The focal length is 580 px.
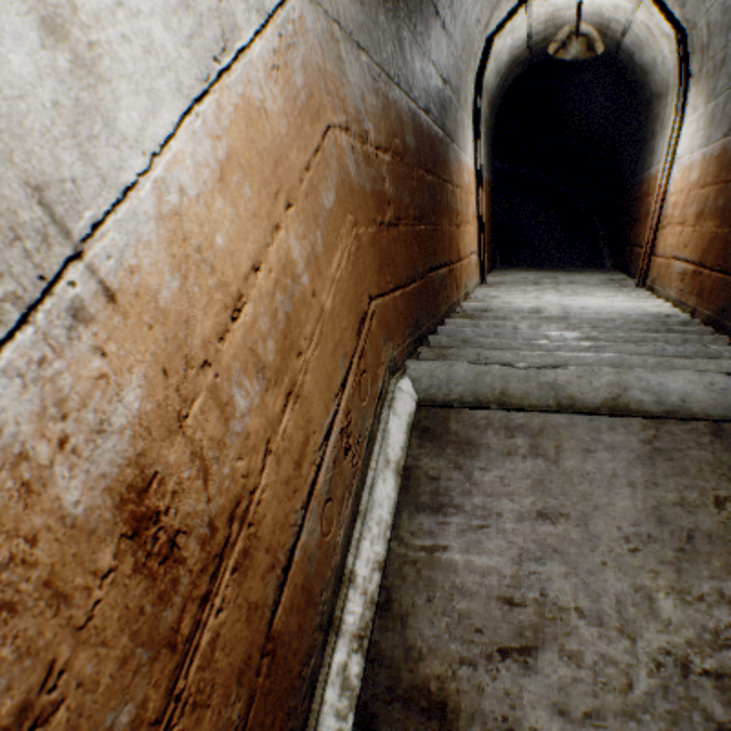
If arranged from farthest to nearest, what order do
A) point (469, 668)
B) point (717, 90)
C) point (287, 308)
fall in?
point (717, 90) > point (469, 668) > point (287, 308)

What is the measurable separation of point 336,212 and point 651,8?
4152mm

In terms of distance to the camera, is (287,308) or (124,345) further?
(287,308)

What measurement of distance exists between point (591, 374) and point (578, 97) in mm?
7423

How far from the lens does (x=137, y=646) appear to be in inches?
37.1

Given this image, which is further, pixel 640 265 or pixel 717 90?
pixel 640 265

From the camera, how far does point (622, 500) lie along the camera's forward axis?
2.07 m

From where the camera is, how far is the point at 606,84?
24.9 feet

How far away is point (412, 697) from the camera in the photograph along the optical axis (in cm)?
180

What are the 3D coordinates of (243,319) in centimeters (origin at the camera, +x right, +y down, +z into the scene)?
(-24, -9, 123)

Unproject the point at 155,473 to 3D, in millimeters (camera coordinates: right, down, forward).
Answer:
(-324, 173, 975)

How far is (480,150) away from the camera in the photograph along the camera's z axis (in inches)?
203

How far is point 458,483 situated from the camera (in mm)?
2263

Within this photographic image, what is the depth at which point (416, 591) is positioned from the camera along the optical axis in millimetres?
2016

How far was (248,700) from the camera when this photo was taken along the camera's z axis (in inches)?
51.4

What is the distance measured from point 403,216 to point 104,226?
6.12ft

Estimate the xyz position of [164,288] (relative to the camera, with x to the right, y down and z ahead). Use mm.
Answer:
(-310, -119, 986)

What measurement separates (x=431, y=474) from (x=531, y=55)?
526cm

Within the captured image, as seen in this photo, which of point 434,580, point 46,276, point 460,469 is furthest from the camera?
point 460,469

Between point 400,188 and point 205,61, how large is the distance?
1.50 meters

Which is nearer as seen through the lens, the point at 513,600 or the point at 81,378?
the point at 81,378

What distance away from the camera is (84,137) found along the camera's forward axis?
82cm

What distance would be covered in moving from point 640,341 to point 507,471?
151 cm
